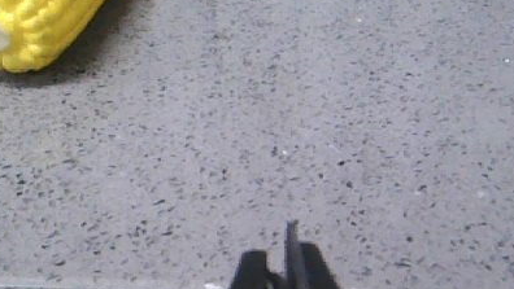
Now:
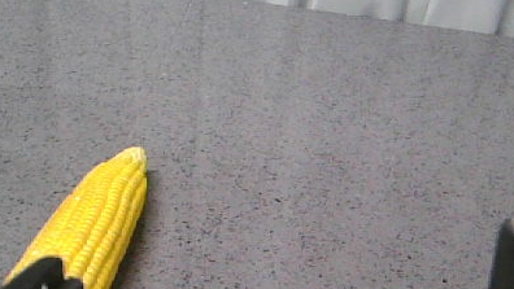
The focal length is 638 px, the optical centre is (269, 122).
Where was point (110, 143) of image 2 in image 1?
out of view
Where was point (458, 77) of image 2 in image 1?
out of view
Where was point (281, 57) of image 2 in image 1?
out of view
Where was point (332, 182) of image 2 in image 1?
out of view
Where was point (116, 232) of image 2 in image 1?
out of view
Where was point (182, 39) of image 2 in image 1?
out of view
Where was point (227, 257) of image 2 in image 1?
out of view
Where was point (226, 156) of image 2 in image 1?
out of view
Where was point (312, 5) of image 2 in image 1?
out of view
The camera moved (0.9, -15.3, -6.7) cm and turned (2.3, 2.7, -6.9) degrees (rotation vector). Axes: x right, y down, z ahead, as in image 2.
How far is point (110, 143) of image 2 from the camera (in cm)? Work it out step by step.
Same point in image 1: out of view, so can't triangulate
Depth by eye ≈ 50.3 cm
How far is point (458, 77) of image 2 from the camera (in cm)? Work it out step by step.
Same point in image 1: out of view, so can't triangulate
Depth by eye ≈ 67.1 cm
